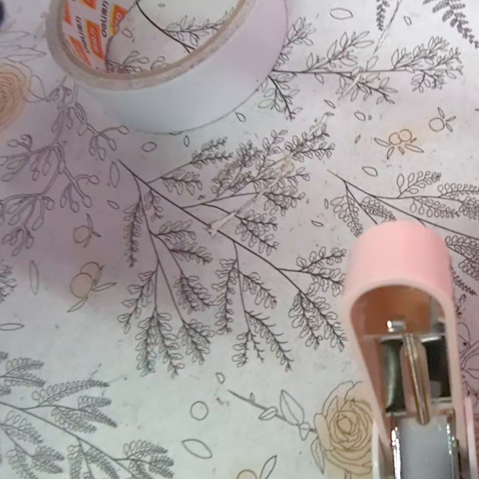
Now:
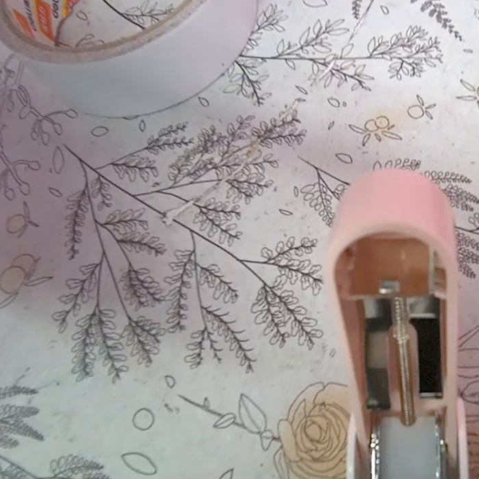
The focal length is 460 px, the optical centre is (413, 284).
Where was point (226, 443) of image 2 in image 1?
[270, 433]
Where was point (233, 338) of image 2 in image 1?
[273, 340]
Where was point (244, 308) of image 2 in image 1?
[282, 312]
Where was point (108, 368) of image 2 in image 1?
[167, 365]
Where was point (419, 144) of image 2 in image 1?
[439, 156]
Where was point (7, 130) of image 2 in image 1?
[68, 146]
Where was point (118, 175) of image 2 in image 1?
[167, 188]
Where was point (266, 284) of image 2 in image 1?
[301, 291]
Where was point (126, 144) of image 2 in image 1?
[173, 158]
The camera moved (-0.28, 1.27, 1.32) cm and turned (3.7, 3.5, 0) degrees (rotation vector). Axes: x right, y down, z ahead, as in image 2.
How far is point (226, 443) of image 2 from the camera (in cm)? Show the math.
Match in image 1: (270, 433)
Lens distortion: small, but non-square pixels can throw off triangulation
Depth by eye ≈ 13.0 cm
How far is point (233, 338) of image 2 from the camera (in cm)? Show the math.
Match in image 1: (273, 340)
Lens distortion: small
Without the rotation = (273, 340) rotated by (-3.7, -3.5, 0) degrees = (240, 372)
Parallax in y = 372 − 338 = 34 px
Pixels from centre = 372 − 284 = 88 px
Depth = (focal length × move down − pixels from centre × move ahead) / parallax = (460 × 1.27 − 88 × 1.32) / 34 = (584.2 − 116.16) / 34 = 468.04 / 34 = 13.8 cm
